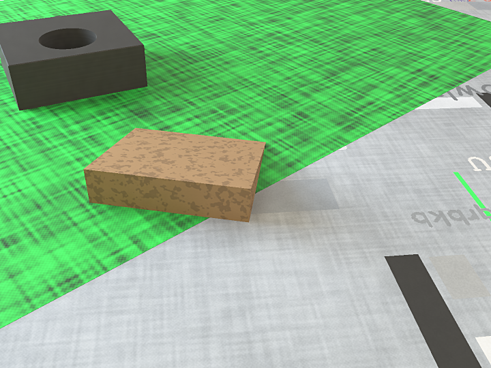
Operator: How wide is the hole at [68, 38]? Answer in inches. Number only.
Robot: 1.4
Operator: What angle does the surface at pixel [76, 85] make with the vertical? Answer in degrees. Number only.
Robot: 0
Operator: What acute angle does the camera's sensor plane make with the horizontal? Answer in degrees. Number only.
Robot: 53
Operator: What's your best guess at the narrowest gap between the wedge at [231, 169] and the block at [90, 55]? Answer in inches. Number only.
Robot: 1.9
